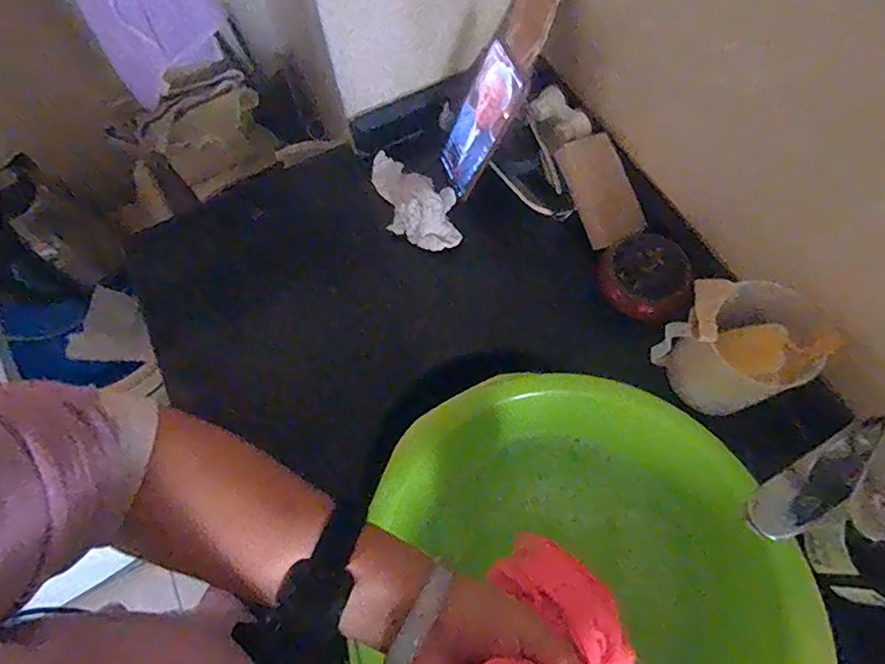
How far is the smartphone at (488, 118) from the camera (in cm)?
55.1
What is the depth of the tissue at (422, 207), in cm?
59.3
